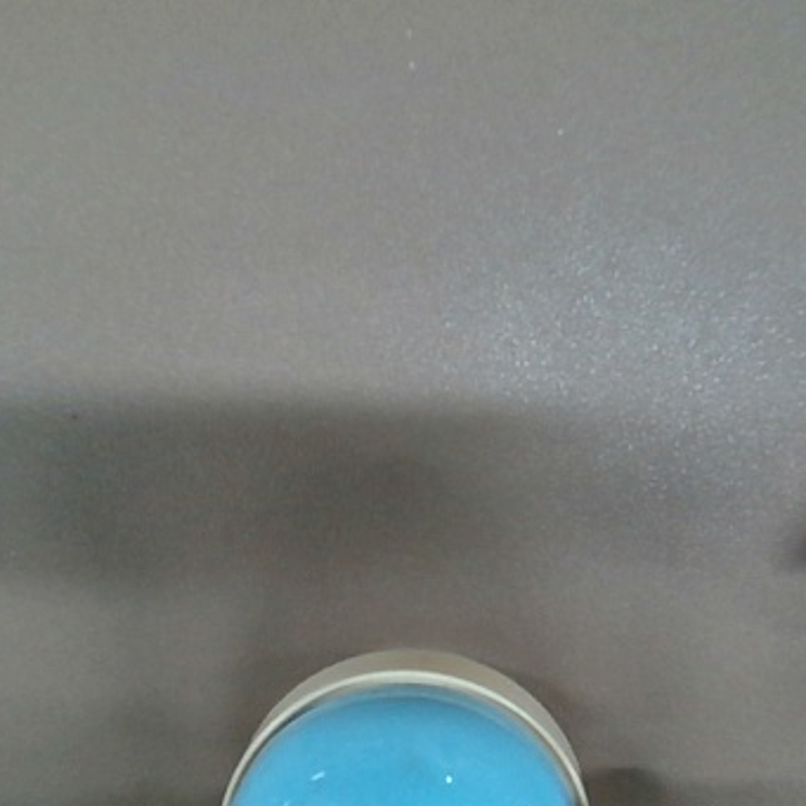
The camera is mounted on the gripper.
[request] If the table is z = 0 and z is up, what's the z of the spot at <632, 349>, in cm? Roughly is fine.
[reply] 0 cm
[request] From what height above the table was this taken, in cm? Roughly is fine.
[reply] 16 cm
